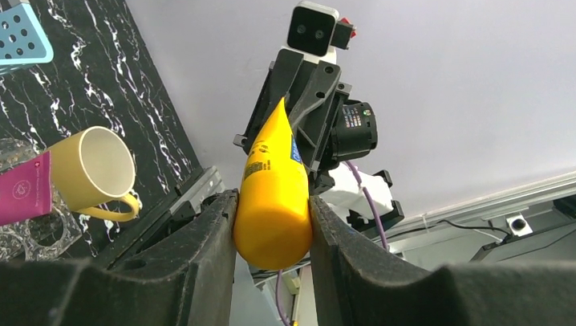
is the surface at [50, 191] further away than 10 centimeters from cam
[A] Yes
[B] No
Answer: [A] Yes
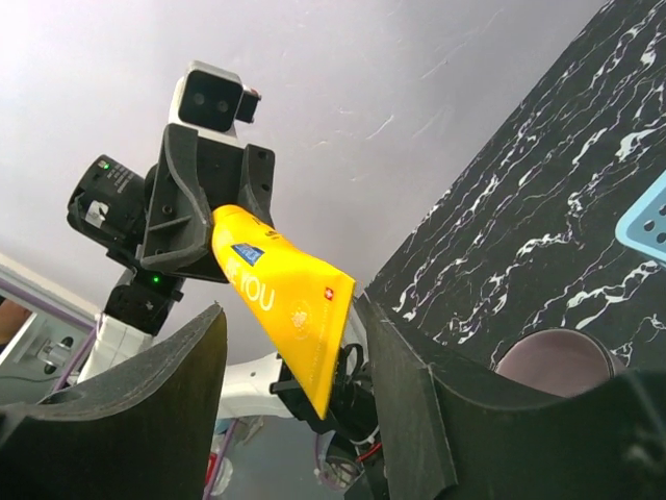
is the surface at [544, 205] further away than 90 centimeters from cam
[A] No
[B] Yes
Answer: [A] No
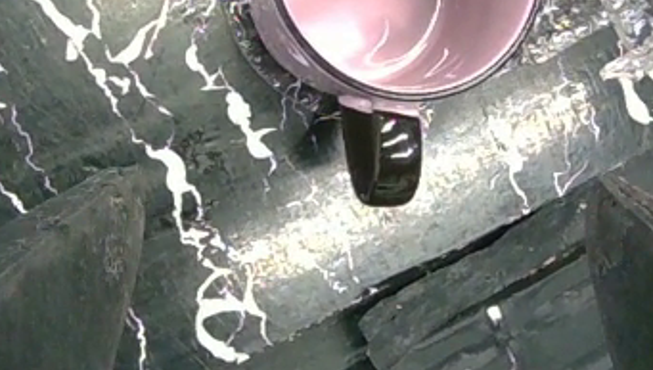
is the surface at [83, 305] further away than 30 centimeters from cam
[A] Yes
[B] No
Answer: [B] No
